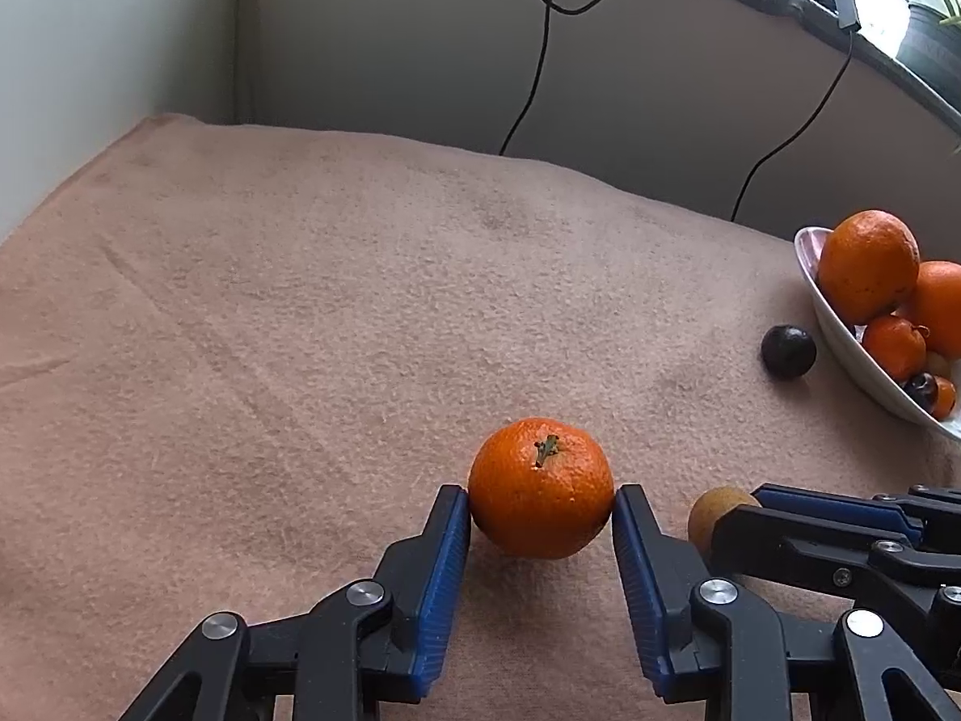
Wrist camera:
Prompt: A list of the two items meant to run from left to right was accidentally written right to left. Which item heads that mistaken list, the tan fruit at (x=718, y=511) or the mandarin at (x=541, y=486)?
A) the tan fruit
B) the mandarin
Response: A)

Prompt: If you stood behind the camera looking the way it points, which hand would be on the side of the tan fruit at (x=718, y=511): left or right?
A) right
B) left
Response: A)

